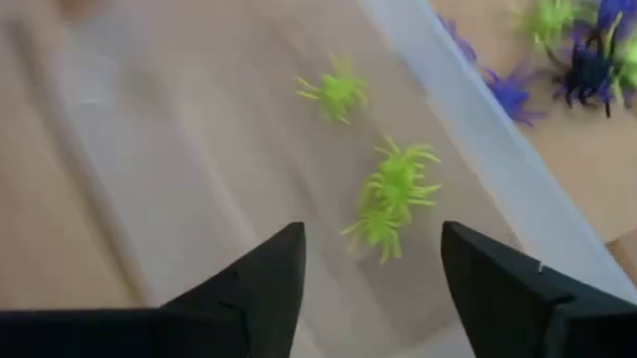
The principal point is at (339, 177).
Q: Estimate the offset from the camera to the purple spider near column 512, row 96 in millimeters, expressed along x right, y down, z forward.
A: (72, -35, 150)
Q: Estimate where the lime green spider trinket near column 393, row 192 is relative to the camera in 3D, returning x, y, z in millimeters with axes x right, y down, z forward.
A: (22, 8, 161)
